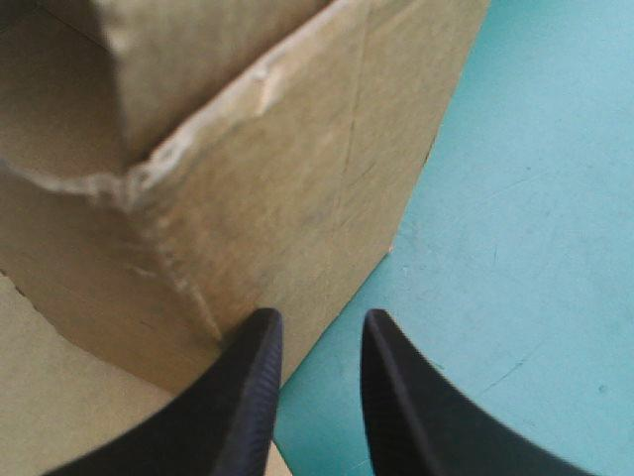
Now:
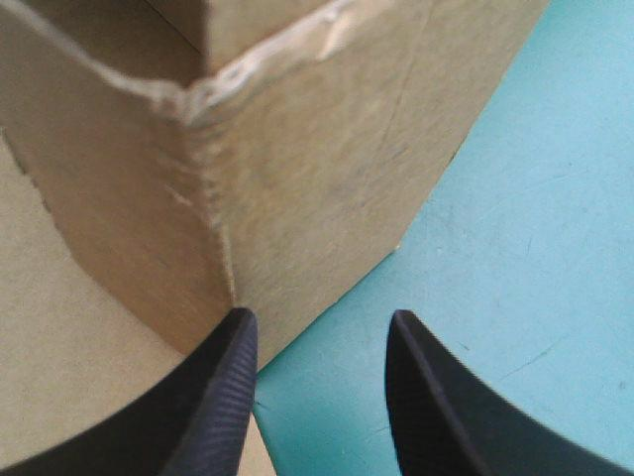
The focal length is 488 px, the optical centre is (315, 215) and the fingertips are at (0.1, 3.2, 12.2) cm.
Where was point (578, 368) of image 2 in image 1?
[555, 376]
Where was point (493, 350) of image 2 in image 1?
[468, 366]
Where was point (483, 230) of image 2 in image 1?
[448, 243]
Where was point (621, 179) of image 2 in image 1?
[581, 179]
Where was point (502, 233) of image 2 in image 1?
[467, 244]
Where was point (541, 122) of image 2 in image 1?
[496, 129]
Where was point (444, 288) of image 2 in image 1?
[413, 307]
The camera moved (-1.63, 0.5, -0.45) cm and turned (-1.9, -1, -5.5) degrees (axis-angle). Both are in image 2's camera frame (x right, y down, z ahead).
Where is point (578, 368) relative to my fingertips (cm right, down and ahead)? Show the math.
Match in image 1: (555, 376)
Lens distortion: small
With the camera's turn undone = (555, 376) rotated by (1.9, 1, 5.5) degrees = (547, 382)
Shift in x = 547 - 578 = -31 px
Pixels from centre = 547 - 315 = 232 px
Depth = (focal length * move right - pixels from centre * move ahead) / shift = (488 * (-1.63) - 232 * (-0.45)) / (-31) = (-795.44 - (-104.4)) / (-31) = -691.04 / (-31) = 22.3 cm
Right of the camera ~ 11.8 cm
Down from the camera ~ 6.9 cm
Offset = (right, down, depth) - fingertips = (11.8, 6.9, 22.3) - (0.1, 3.2, 12.2) = (11.7, 3.7, 10.1) cm
Between the fingers? no
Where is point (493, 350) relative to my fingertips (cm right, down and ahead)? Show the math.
Match in image 1: (468, 366)
Lens distortion: small
With the camera's turn undone = (468, 366) rotated by (1.9, 1, 5.5) degrees = (461, 363)
Shift in x = 461 - 493 = -32 px
Pixels from centre = 461 - 315 = 146 px
Depth = (focal length * move right - pixels from centre * move ahead) / shift = (488 * (-1.63) - 146 * (-0.45)) / (-32) = (-795.44 - (-65.7)) / (-32) = -729.74 / (-32) = 22.8 cm
Right of the camera = (x - centre x) * depth / focal length = (493 - 315) * 22.8 / 488 = 8.3 cm
Down from the camera = (y - centre y) * depth / focal length = (350 - 215) * 22.8 / 488 = 6.3 cm
Offset = (right, down, depth) - fingertips = (8.3, 6.3, 22.8) - (0.1, 3.2, 12.2) = (8.2, 3.1, 10.6) cm
Between the fingers? no
